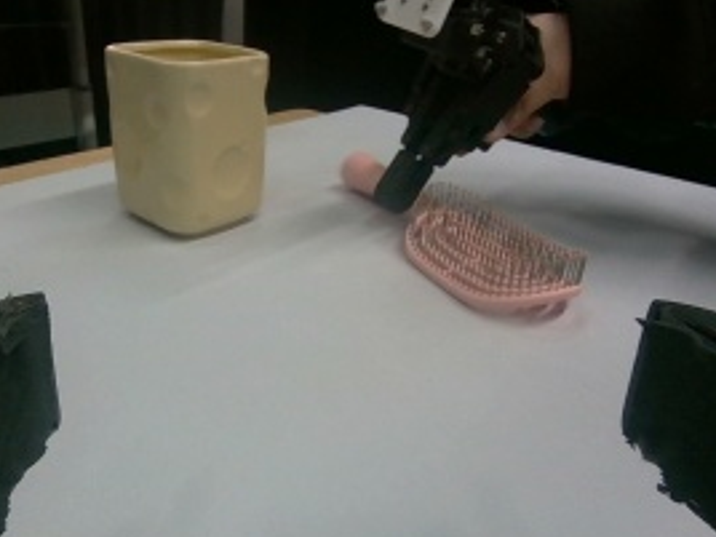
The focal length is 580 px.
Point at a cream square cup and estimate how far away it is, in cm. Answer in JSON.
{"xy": [185, 84], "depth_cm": 32.6}
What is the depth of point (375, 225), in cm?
42.1
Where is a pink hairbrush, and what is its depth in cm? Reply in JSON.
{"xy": [508, 271], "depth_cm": 34.8}
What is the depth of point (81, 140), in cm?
182.5
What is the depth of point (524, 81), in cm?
34.4
